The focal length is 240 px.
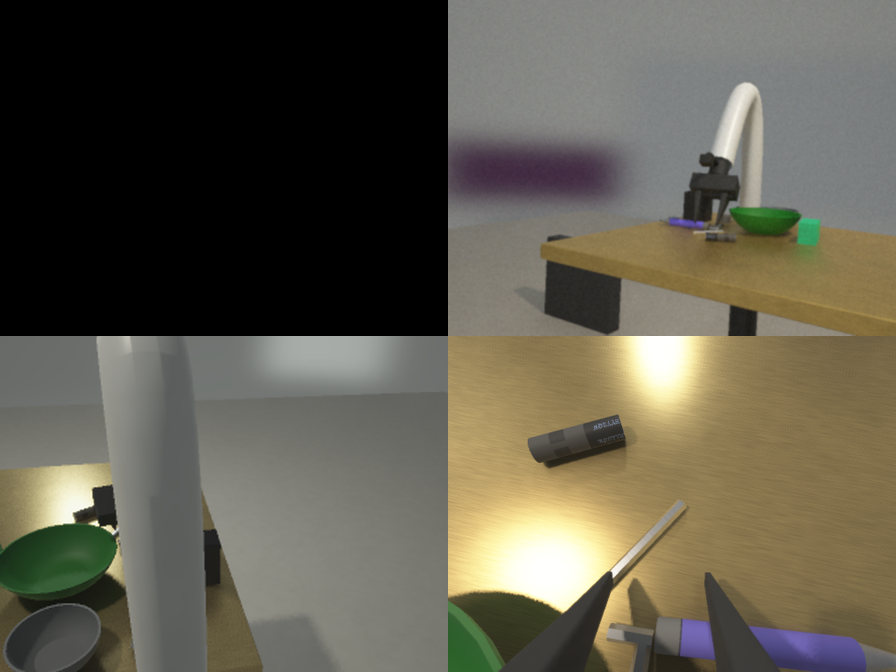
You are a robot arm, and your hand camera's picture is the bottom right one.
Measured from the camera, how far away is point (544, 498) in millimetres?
171

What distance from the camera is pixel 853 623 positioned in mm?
140

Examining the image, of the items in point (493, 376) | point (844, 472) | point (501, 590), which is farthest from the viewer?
point (493, 376)

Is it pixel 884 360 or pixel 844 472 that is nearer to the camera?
pixel 844 472

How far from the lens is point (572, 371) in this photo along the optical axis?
215 mm

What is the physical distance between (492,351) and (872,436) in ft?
1.097

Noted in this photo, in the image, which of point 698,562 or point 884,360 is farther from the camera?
point 884,360

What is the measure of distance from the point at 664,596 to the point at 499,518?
0.123m

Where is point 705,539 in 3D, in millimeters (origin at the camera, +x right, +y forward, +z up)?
(21, 159, -24)

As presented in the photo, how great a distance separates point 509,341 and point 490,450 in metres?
0.121

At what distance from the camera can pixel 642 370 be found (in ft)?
0.701

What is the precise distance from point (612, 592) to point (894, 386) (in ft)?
0.900

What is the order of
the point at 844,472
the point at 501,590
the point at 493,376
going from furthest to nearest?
the point at 493,376, the point at 844,472, the point at 501,590

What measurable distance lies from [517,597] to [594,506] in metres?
0.071

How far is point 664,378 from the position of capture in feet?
0.689

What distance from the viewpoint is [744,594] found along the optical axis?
0.480ft

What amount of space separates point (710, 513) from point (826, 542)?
0.251 feet

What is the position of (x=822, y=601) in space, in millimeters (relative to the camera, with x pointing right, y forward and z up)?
(90, 144, -58)

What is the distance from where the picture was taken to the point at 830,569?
0.495 ft

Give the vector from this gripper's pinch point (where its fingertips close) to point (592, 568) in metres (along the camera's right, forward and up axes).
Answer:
(-0.043, 0.019, 0.000)

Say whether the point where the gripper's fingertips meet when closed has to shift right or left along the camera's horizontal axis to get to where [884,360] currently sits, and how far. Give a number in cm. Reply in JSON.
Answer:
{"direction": "right", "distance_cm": 19.4}

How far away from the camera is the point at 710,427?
19.1cm

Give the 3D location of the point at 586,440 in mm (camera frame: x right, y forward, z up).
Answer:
(-60, 171, 45)

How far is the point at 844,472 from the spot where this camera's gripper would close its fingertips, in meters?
0.151

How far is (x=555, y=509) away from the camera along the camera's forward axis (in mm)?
168
